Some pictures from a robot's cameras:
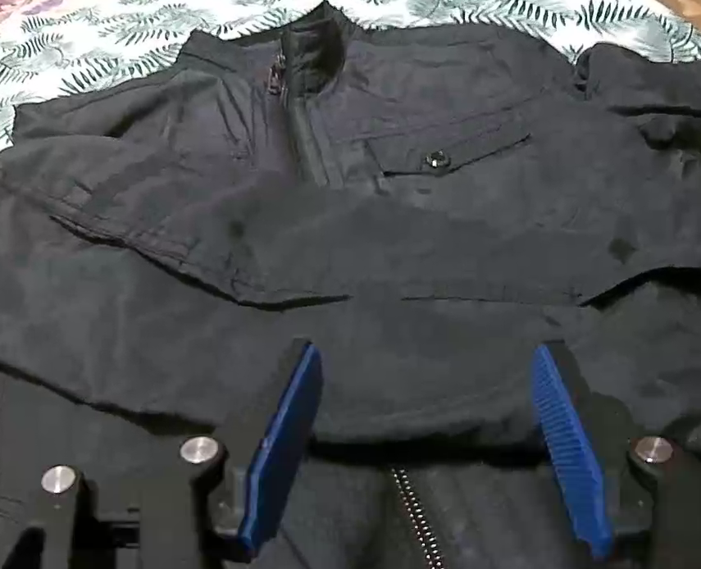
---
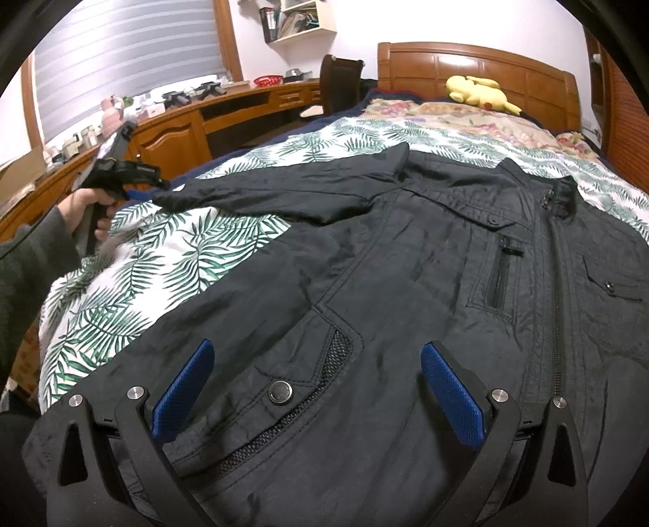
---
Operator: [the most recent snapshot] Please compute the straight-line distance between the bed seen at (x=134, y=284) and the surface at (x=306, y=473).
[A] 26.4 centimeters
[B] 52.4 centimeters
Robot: A
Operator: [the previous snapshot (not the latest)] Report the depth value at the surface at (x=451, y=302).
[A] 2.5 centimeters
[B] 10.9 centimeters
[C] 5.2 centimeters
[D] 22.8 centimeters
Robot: D
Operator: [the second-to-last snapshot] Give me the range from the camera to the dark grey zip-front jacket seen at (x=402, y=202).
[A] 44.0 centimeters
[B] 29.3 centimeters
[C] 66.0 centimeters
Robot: B
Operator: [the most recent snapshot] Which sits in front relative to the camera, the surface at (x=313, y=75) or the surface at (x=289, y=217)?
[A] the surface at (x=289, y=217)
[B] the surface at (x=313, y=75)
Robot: A
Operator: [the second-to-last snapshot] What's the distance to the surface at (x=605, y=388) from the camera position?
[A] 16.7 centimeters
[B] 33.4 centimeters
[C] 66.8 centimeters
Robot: A
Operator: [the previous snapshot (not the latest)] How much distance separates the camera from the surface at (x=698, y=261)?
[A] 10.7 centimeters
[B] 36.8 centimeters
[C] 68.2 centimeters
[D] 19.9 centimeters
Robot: D
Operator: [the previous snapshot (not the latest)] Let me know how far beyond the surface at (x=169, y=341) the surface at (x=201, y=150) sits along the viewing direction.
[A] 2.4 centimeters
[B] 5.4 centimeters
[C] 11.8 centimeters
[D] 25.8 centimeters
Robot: C
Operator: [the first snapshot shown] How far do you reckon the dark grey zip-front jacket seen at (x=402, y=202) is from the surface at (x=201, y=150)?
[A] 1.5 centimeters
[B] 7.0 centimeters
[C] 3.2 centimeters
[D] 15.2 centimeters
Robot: D
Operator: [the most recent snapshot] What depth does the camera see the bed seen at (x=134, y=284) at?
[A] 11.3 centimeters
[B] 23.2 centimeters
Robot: B
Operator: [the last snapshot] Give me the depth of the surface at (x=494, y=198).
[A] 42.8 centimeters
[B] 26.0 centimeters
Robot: B
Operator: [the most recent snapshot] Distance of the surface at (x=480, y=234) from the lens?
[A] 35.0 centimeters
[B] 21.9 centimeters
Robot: B
